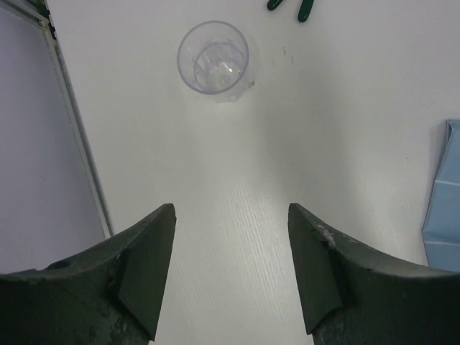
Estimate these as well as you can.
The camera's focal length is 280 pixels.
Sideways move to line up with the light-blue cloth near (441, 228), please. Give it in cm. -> Right by 27.2cm
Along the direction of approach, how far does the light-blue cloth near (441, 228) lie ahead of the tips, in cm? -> 9.0cm
